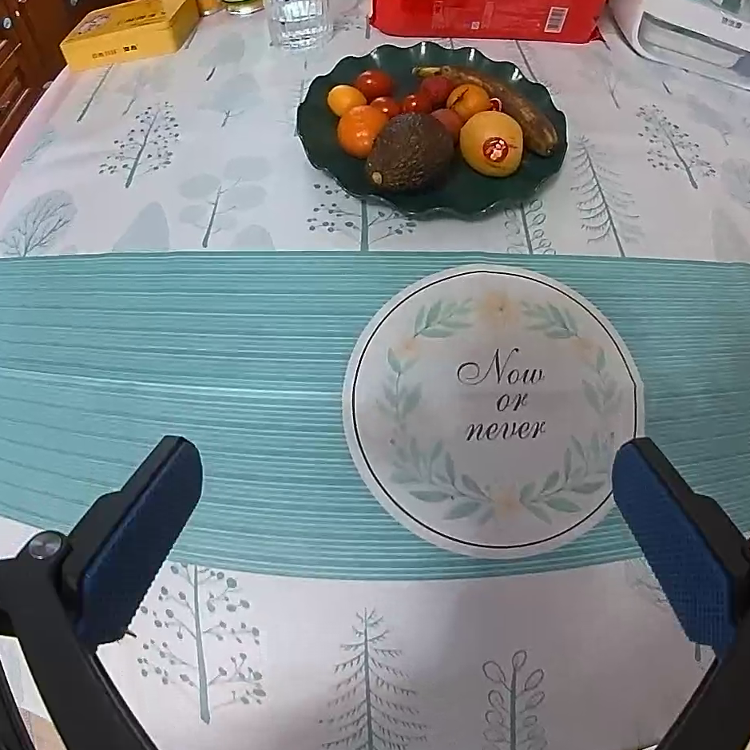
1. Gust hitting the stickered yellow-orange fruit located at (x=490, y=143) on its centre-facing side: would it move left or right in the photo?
Right.
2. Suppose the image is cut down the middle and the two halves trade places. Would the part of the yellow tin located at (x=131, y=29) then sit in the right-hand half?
Yes.
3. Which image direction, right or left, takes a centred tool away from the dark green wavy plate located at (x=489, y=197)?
Left.
